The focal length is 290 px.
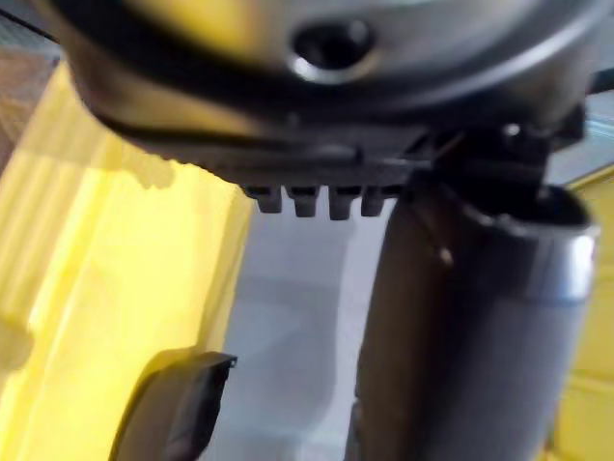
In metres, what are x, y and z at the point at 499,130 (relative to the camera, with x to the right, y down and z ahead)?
(0.032, -0.016, 0.047)

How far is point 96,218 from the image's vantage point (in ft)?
0.54

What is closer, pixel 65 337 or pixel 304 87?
pixel 304 87

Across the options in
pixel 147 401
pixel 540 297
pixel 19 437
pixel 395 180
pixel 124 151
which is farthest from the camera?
pixel 147 401

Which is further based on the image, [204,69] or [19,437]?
[19,437]

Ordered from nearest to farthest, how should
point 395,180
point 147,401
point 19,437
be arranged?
point 395,180
point 19,437
point 147,401

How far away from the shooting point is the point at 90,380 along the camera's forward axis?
17.7 centimetres

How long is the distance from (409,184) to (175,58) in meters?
0.05

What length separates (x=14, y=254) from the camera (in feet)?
0.49

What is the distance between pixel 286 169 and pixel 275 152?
0.01 meters

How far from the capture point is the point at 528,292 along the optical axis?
1.53 inches

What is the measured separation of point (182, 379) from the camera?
267 millimetres

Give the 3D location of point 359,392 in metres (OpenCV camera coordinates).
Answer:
(0.014, 0.043, 0.074)

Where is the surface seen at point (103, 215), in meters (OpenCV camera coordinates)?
(-0.115, -0.008, 0.169)

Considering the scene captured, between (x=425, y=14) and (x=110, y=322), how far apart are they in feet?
0.74

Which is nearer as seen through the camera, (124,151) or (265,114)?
(265,114)

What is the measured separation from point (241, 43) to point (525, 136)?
47 millimetres

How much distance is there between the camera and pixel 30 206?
0.15 meters

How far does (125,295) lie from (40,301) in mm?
59

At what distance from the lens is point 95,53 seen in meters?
0.04

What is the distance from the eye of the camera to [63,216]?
0.506ft

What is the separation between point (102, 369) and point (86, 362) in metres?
0.02

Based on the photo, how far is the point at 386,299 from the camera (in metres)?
0.06
